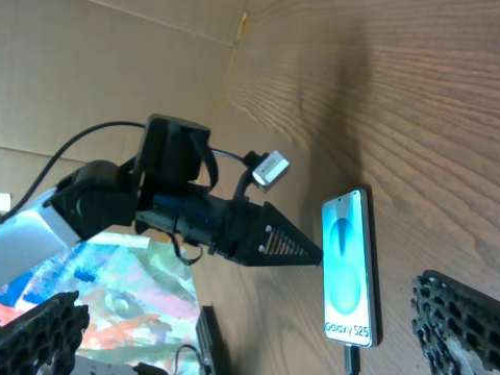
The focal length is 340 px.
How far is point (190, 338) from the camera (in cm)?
119.6
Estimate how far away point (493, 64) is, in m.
0.237
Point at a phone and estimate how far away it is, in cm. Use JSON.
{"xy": [349, 305], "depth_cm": 31.6}
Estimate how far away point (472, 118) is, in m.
0.245
